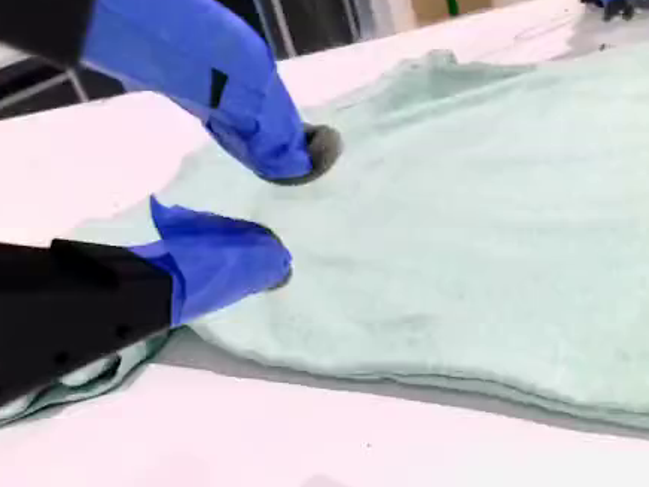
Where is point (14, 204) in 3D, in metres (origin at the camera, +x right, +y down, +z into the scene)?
(-0.208, -0.028, 0.445)

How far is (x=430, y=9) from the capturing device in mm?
1658

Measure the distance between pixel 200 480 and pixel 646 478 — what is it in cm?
8.4

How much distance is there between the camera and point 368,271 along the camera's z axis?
0.605 ft

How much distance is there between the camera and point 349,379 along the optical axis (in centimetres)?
14.8

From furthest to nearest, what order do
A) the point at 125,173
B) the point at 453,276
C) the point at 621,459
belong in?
the point at 125,173, the point at 453,276, the point at 621,459

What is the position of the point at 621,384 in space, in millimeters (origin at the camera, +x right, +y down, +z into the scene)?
(53, 28, 113)

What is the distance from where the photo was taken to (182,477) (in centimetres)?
13.6

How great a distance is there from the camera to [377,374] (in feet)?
0.472

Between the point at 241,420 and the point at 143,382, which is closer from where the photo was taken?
the point at 241,420

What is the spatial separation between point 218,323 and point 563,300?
0.313 feet

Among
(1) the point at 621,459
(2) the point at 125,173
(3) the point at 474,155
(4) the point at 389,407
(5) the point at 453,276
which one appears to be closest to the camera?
(1) the point at 621,459

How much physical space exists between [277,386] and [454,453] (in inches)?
2.05

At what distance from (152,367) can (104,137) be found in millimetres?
461

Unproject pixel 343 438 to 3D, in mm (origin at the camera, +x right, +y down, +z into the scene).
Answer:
(4, 44, 130)

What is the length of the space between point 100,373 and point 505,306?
11.7 centimetres

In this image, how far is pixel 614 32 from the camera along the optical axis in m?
0.362

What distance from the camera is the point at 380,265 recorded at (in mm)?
185

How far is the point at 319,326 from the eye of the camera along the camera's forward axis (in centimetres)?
16.6

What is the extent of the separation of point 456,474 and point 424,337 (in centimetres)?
4.0

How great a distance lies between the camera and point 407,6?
1.722m

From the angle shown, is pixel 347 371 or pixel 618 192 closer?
pixel 347 371
